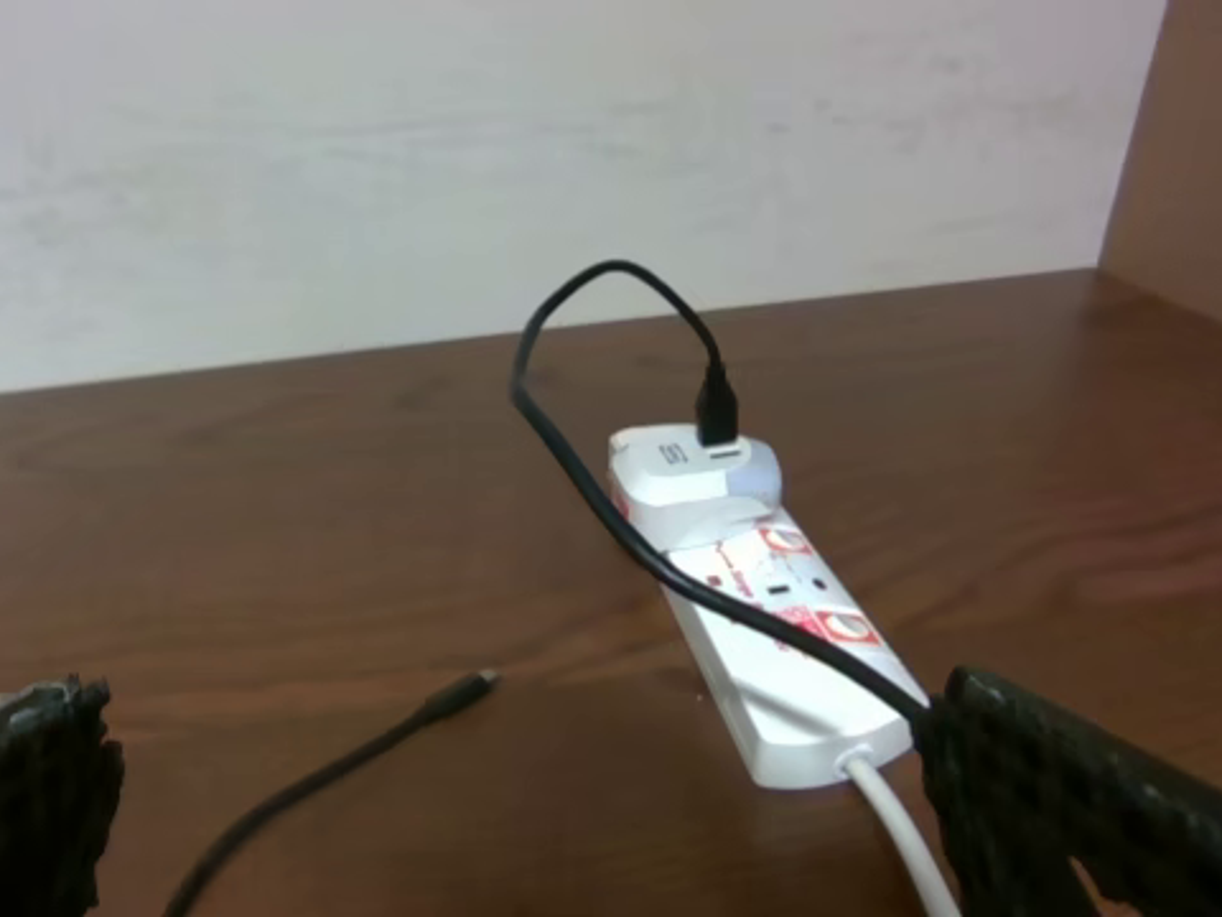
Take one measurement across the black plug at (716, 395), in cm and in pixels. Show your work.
True size ≈ 3.5 cm
Edges: (716, 362), (716, 444)
Size in pixels = 444 - 362 = 82 px
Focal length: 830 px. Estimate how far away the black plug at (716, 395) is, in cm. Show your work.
Distance from the camera = focal length * true size / size in pixels = 830 * 3.5 / 82 = 35.4 cm
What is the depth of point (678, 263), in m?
0.597
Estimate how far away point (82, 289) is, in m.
0.557
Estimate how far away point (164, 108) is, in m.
0.507
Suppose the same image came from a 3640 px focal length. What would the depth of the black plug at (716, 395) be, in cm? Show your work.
Distance from the camera = focal length * true size / size in pixels = 3640 * 3.5 / 82 = 155.4 cm
